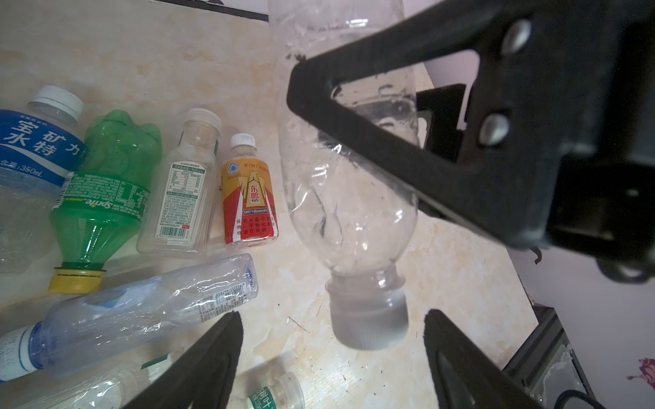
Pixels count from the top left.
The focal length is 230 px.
**Question:** Does the green bottle sit on the left-hand side of the gripper in this picture? Write 1 for yes and 0 for no.
**Answer:** 1

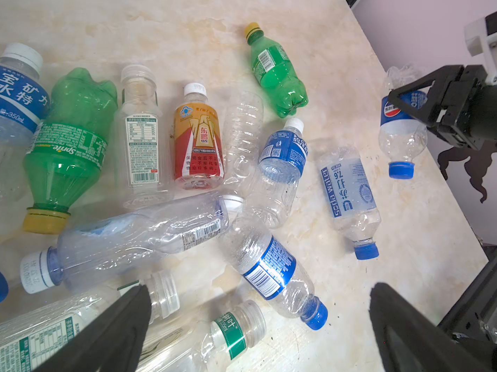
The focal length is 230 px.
**Question:** Does the pale blue-labelled bottle at (355, 215) sit on the left-hand side of the gripper in this picture? Write 1 for yes and 0 for no.
**Answer:** 0

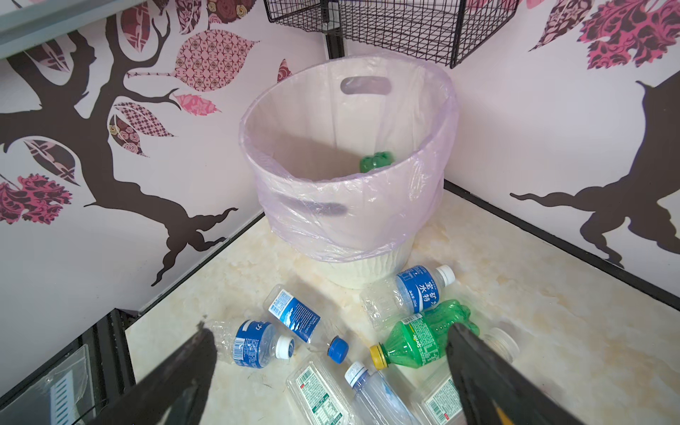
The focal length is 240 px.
**Question:** Does the green bottle at (414, 346) sit on the left-hand side of the gripper in this picture? Write 1 for yes and 0 for no.
**Answer:** 0

